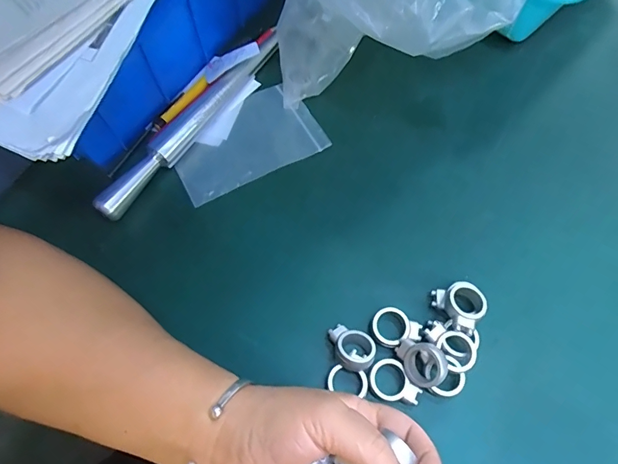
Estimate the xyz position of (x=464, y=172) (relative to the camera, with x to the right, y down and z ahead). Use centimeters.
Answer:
(12.9, -4.9, 33.6)

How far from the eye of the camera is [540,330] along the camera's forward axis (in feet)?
0.927

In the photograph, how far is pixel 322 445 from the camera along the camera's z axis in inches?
7.52

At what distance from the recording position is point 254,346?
0.276 m

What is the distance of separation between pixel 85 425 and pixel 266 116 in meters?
0.255

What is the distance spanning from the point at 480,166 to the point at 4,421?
109.1cm

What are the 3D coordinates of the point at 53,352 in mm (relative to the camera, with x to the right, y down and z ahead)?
(-137, 65, 217)

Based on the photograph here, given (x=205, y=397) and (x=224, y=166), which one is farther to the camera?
(x=224, y=166)

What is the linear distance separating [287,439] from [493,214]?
0.760 ft

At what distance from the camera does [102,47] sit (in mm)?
250

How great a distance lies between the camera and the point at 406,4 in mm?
238

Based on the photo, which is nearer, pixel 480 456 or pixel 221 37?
pixel 480 456

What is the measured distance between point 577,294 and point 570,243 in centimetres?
4.0

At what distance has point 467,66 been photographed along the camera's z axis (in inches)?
14.82

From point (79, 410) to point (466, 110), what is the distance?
36.7 centimetres

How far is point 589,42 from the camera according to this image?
1.293 feet

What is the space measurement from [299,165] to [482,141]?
0.161m

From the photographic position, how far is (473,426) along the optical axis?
0.846ft

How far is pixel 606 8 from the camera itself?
412mm

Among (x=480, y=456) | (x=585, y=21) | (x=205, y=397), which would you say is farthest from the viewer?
(x=585, y=21)

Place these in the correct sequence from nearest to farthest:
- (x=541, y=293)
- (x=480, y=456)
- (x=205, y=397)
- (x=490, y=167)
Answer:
(x=205, y=397), (x=480, y=456), (x=541, y=293), (x=490, y=167)

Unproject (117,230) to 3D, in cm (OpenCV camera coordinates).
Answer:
(-14.7, -0.1, 30.8)

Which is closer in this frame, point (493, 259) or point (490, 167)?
point (493, 259)
